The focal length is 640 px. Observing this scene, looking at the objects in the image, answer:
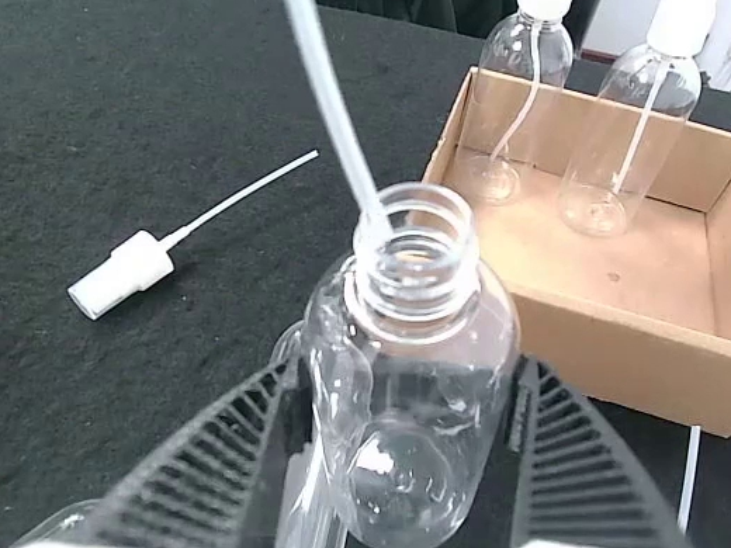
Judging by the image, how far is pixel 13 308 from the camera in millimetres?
268

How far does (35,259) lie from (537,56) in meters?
0.248

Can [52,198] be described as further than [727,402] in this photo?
Yes

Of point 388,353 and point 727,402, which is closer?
point 388,353

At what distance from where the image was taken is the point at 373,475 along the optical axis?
0.134 m

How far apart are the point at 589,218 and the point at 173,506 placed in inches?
10.97

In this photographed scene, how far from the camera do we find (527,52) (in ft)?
1.004

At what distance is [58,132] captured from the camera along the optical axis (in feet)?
1.096

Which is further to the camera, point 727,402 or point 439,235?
point 727,402

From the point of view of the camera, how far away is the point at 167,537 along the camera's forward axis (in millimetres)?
85

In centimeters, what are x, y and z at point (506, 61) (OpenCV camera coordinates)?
(6.9, -10.5, 31.2)

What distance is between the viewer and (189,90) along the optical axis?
36.5 cm

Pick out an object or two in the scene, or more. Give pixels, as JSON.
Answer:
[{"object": "dip tube", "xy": [325, 73]}]

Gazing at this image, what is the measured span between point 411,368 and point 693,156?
271 mm

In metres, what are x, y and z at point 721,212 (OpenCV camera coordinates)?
(0.177, -0.030, 0.317)

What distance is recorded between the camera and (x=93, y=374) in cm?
25.2

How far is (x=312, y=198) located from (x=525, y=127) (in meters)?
0.117

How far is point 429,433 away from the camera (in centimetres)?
12.5
